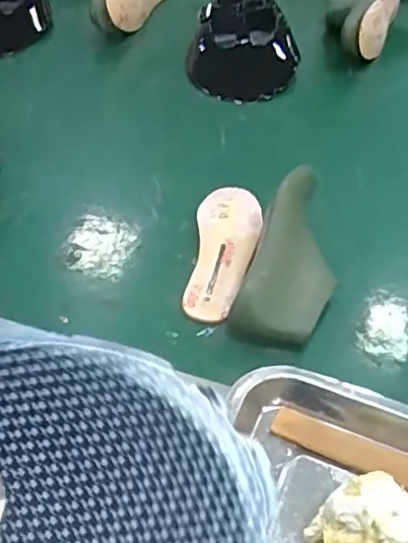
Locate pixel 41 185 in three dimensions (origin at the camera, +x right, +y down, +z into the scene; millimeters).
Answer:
(-182, -94, 651)

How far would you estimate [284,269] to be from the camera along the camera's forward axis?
499 millimetres

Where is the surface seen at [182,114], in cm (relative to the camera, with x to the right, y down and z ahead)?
(-3.0, -18.9, 76.0)

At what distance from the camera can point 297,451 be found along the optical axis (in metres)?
0.379

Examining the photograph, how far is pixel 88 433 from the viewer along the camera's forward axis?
0.191 meters

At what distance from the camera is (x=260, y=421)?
1.278 ft

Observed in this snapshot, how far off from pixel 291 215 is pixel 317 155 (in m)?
0.191

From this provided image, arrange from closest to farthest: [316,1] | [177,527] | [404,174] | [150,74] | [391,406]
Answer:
[177,527] → [391,406] → [404,174] → [150,74] → [316,1]

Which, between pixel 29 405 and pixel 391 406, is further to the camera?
pixel 391 406

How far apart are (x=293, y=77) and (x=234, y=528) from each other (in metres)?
0.702

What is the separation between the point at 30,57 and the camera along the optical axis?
887 mm

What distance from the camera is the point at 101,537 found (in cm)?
18.0

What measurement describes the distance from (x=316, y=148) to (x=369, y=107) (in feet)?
0.389

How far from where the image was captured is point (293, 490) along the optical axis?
1.180ft

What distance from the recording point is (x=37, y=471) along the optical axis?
186 mm

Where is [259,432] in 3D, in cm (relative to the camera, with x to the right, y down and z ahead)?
(3.8, 11.1, 38.7)

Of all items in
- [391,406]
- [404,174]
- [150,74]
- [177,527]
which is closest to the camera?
[177,527]

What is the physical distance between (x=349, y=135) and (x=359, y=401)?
42.0 centimetres

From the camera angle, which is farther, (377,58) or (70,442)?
(377,58)

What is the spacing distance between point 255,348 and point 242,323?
2.8 cm

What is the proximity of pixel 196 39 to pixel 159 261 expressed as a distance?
398mm

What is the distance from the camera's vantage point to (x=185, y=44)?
0.857m

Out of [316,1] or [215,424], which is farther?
[316,1]
